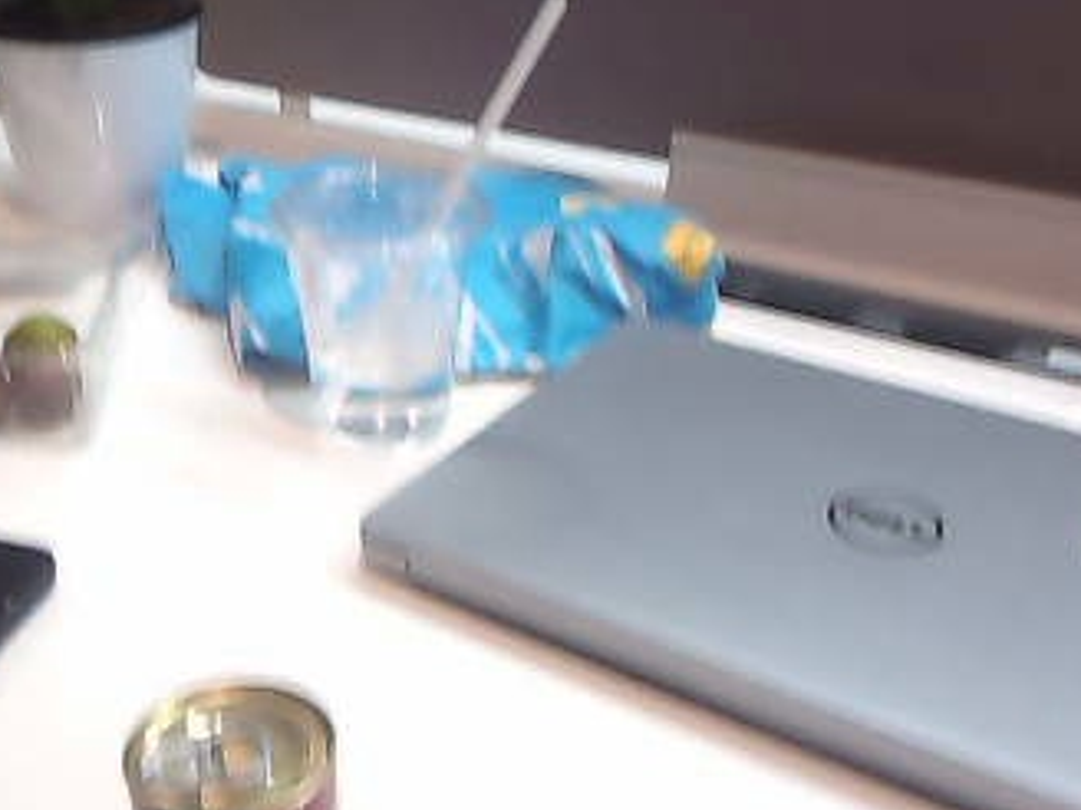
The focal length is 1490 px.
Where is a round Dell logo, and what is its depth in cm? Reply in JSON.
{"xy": [888, 525], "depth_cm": 55.3}
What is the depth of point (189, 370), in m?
0.734
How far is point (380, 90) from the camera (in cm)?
105.2
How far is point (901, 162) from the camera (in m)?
0.838
